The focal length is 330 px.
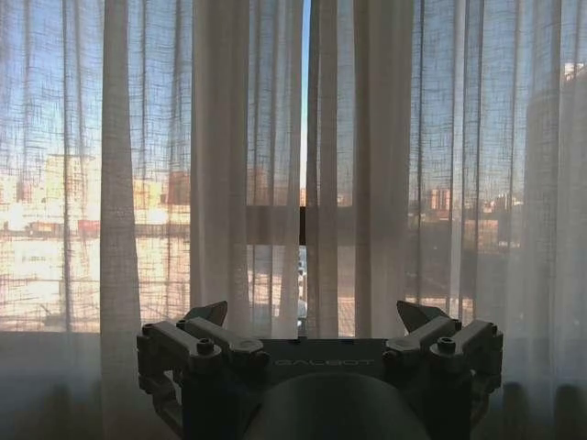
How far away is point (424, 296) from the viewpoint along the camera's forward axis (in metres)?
0.747

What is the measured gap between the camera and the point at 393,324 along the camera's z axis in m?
0.725

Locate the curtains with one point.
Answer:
(220, 165)
